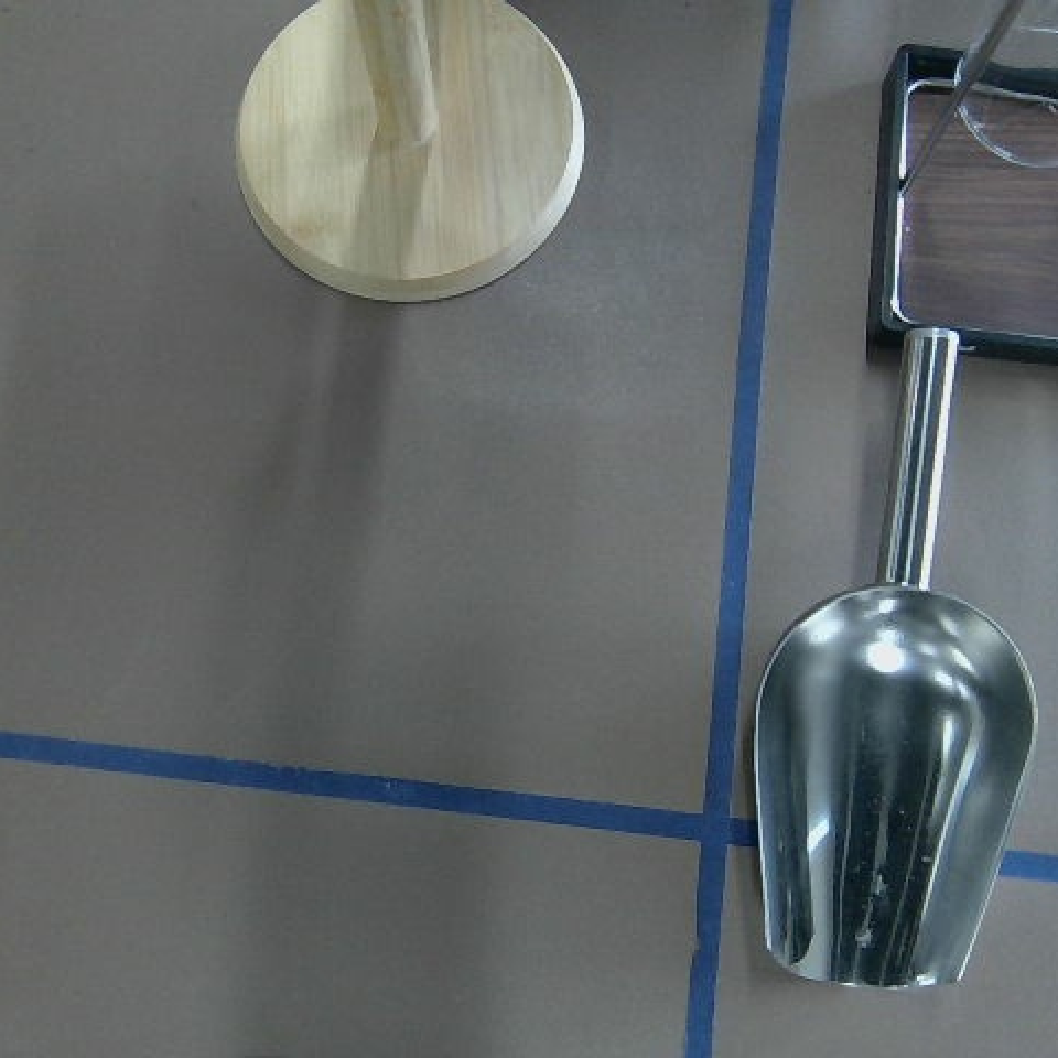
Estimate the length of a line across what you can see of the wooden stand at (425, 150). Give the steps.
Real size: about 14.7 cm
Opposite edges: (239, 150), (580, 150)
Size in the image = 580 - 239 = 341 px
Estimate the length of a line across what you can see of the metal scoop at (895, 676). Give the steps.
Real size: about 19.6 cm
Opposite edges: (895, 435), (895, 986)
Size in the image = 986 - 435 = 551 px
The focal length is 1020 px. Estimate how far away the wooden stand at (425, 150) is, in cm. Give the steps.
Distance = focal length * real size / size in the image = 1020 * 14.7 / 341 = 44.0 cm
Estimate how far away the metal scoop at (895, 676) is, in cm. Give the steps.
Distance = focal length * real size / size in the image = 1020 * 19.6 / 551 = 36.3 cm
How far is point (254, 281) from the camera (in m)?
0.438
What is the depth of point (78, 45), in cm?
46.3
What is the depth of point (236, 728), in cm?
39.9
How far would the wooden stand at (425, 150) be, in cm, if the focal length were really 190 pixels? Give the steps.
Distance = focal length * real size / size in the image = 190 * 14.7 / 341 = 8.2 cm
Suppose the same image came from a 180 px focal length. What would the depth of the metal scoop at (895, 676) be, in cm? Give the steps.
Distance = focal length * real size / size in the image = 180 * 19.6 / 551 = 6.4 cm
